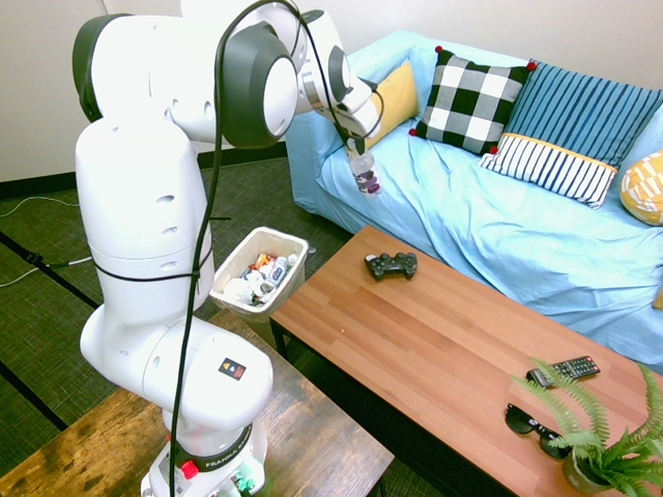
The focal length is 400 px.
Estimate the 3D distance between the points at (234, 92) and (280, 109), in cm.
4.3
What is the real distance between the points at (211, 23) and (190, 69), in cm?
5.9
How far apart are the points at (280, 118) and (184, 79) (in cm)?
8.6
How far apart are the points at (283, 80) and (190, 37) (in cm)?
8.6
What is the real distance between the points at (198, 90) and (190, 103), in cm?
1.4
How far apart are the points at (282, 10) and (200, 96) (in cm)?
17.7
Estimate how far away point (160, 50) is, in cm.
34.5
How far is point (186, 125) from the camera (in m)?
0.372
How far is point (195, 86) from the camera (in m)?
0.345
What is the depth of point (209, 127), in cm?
36.8
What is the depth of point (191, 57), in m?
0.341
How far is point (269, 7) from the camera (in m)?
0.422
